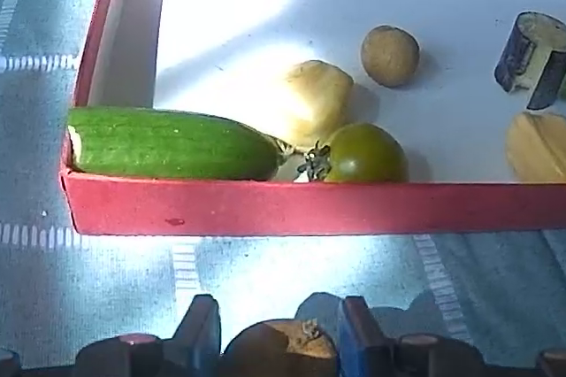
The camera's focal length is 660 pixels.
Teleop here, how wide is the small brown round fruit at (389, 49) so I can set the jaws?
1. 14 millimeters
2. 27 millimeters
2
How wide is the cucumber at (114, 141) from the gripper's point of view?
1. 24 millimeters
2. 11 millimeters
1
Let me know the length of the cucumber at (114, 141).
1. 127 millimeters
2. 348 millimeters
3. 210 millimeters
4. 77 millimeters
4
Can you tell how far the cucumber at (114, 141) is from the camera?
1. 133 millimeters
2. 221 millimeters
2
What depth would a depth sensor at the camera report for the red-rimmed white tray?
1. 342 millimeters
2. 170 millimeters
1
